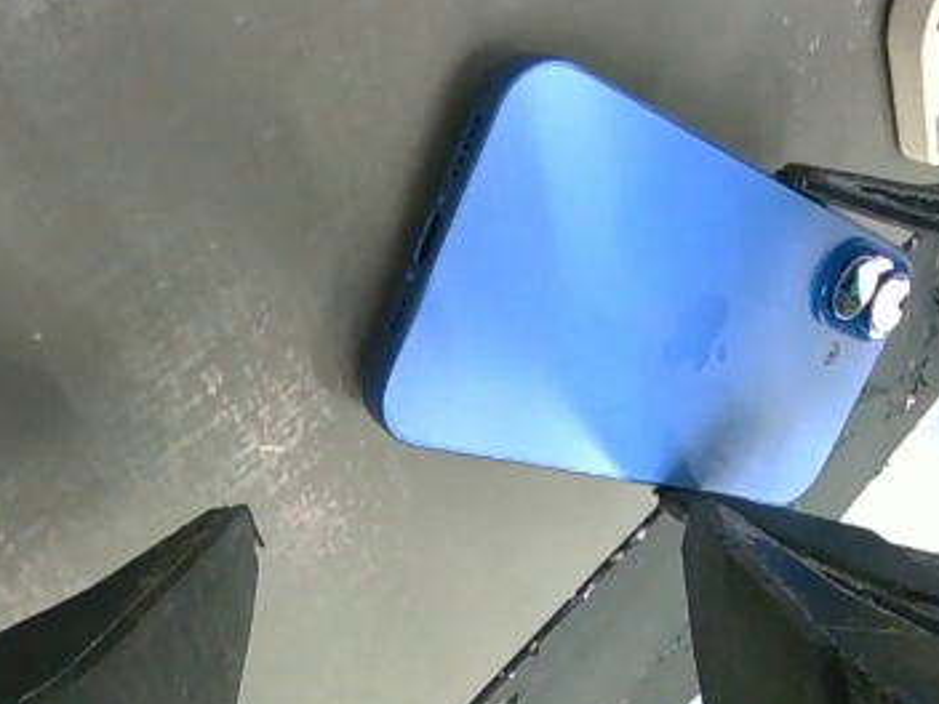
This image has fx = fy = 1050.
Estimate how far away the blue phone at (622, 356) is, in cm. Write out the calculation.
Physical size ≈ 7.0 cm
Edges: (574, 471), (711, 144)
Apparent size = √((711 - 574)² + (471 - 144)²) = 355 px
Distance from the camera = focal length · physical size / apparent size = 1050 · 7.0 / 355 = 20.7 cm
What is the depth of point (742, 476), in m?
0.256
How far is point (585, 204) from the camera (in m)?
0.187
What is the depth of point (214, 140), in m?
0.142
